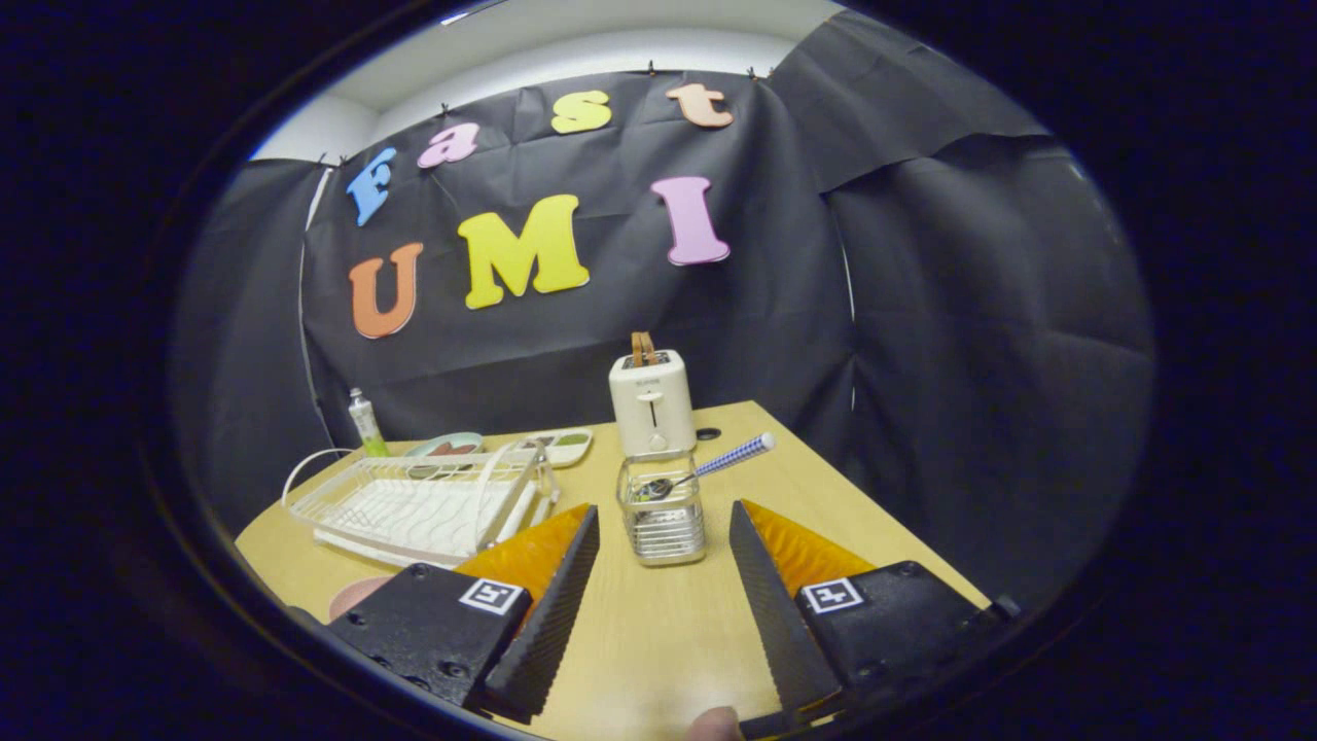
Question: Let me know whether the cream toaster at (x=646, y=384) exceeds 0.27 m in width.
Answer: Nope.

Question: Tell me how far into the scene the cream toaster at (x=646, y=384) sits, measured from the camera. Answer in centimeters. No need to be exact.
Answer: Depth: 48 cm.

